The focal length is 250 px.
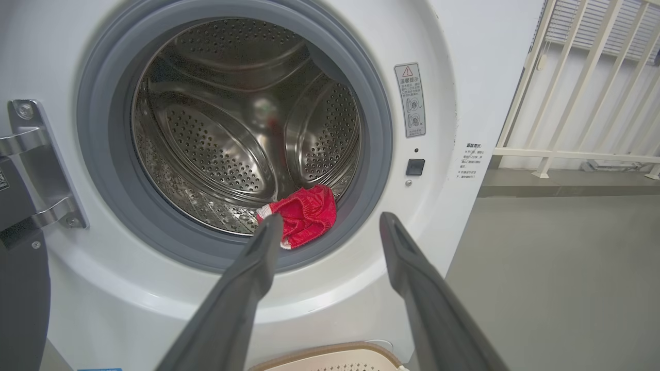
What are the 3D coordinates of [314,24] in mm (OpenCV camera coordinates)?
(-14, -142, 230)

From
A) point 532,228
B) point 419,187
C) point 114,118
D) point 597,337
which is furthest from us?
point 532,228

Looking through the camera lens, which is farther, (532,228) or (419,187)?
(532,228)

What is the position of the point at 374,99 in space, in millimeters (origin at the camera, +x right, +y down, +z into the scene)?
(48, -87, 274)

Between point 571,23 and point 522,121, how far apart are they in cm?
53.5

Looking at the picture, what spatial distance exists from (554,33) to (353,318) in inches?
66.58

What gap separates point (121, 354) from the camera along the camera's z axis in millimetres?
358

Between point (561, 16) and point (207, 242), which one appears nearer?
point (207, 242)

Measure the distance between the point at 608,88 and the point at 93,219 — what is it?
7.232 feet

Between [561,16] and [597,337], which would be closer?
[597,337]

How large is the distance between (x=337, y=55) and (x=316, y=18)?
0.123ft

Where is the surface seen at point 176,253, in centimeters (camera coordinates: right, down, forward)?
(-19.3, 9.3, 31.7)

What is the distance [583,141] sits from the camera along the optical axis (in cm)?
149.2

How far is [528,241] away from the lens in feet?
3.21

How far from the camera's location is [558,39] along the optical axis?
4.095 ft

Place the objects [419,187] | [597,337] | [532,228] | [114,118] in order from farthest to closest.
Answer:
[532,228]
[597,337]
[419,187]
[114,118]

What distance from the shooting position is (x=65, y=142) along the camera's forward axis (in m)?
0.24

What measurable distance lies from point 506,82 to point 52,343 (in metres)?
0.68

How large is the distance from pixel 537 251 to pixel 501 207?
0.32 meters

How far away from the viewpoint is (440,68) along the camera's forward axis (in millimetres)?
266

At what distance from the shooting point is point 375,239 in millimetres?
370

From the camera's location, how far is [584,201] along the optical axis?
1312 mm

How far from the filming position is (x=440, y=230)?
14.12 inches
